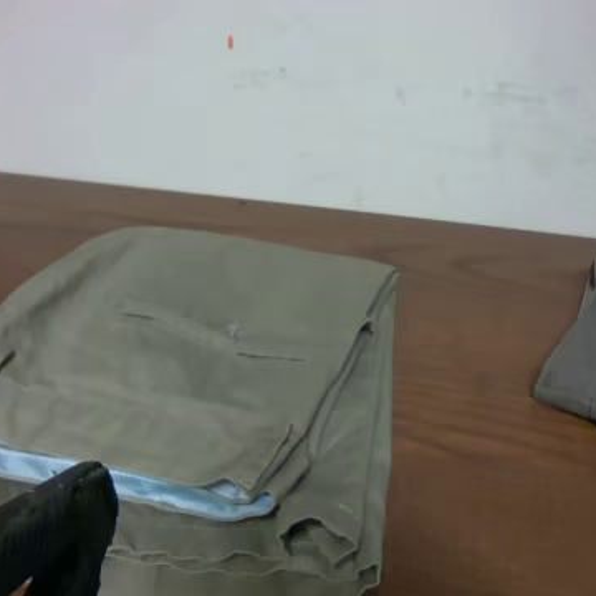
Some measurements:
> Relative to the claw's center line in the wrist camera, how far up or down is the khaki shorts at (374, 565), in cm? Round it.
Just 15 cm down.
